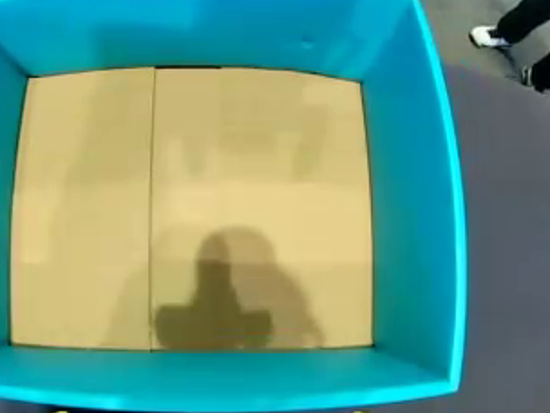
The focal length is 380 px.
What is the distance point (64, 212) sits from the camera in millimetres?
322

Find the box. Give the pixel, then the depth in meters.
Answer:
(198, 374), 0.246 meters

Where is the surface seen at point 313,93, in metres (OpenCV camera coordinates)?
(0.042, -0.117, 0.382)

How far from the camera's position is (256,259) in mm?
344

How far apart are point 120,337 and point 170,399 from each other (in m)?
0.148

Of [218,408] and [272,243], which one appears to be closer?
[218,408]

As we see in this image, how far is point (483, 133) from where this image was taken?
0.422 m

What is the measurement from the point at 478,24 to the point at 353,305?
175.7cm

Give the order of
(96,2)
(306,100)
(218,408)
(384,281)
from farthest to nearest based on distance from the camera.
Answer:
(306,100) > (384,281) > (96,2) > (218,408)

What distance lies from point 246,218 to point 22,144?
0.793ft

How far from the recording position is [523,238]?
0.409m

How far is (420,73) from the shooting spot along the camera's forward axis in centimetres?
27.1

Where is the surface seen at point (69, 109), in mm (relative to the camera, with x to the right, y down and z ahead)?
(-201, -106, 340)

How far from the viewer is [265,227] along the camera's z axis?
0.351 meters

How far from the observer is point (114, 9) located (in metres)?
0.270

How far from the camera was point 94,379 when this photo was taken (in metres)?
0.210

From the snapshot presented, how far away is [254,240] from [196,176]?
0.079 m

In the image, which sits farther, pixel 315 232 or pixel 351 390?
pixel 315 232
